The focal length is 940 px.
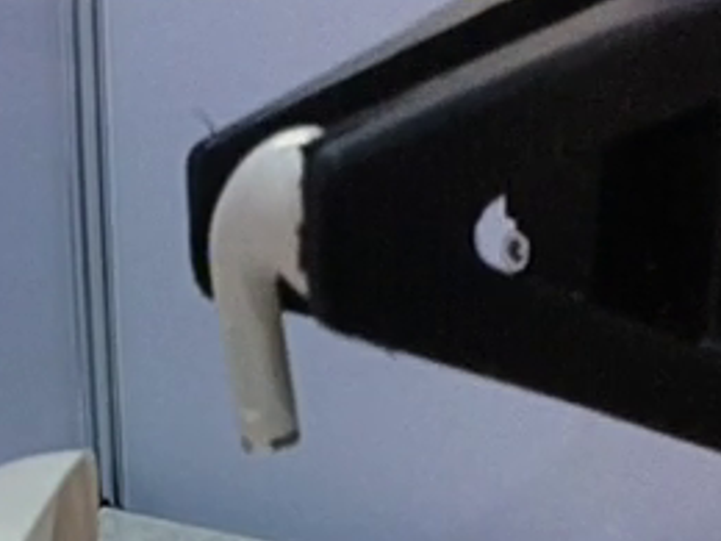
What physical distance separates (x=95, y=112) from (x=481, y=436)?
1.633ft

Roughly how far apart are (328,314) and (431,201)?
1.3 centimetres

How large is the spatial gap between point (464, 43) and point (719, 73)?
3.1 cm

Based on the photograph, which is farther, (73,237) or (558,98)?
(73,237)

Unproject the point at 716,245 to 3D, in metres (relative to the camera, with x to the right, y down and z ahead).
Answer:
(0.040, -0.004, 0.101)

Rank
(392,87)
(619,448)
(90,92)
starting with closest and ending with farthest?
(392,87) < (619,448) < (90,92)

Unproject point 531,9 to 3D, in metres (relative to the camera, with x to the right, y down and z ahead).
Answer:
(0.022, -0.032, 0.114)

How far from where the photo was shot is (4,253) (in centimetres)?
83.1

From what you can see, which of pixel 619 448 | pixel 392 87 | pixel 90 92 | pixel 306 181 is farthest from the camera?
pixel 90 92

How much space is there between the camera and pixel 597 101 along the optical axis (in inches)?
3.29

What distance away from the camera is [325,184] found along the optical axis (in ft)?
0.250

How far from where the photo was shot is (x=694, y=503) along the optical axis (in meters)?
0.804

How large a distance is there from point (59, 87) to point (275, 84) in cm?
22.2

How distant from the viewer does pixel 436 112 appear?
79 millimetres

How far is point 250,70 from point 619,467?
1.630ft

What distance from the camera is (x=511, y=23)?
11.1 cm

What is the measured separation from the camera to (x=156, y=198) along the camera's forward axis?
36.86 inches

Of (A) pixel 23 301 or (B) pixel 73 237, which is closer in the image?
(A) pixel 23 301

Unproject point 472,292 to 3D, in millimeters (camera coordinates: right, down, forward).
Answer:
(10, 2, 81)

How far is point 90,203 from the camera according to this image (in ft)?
3.094

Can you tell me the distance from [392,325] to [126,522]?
887 mm

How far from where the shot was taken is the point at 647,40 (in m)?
0.085
